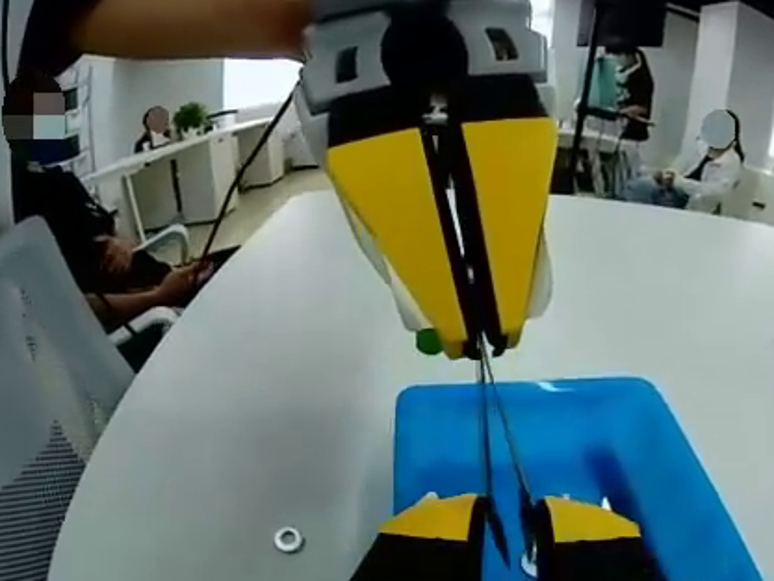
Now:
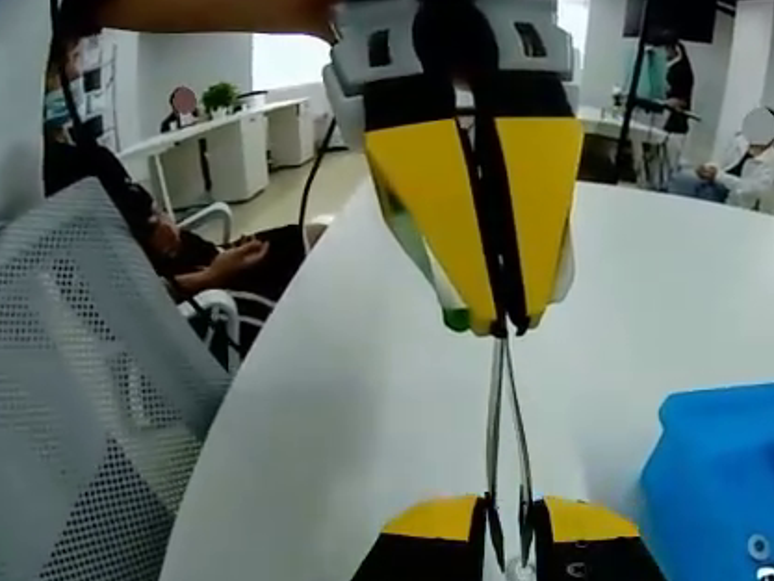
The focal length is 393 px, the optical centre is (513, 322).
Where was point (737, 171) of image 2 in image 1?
[697, 176]
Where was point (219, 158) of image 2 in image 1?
[190, 178]
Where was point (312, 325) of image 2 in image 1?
[200, 332]
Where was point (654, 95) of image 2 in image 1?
[605, 104]
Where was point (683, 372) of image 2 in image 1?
[515, 371]
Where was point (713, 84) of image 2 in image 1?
[678, 90]
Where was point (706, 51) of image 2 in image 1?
[667, 57]
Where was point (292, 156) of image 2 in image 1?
[262, 176]
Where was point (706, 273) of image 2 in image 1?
[592, 272]
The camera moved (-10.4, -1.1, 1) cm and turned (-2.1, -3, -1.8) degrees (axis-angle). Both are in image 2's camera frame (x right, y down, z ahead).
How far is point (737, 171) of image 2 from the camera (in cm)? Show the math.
In image 1: (697, 176)
Lens distortion: too large to triangulate
Depth by eye: about 191.1 cm
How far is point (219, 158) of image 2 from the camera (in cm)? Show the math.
In image 1: (190, 178)
Lens distortion: too large to triangulate
Depth by eye: about 231.6 cm
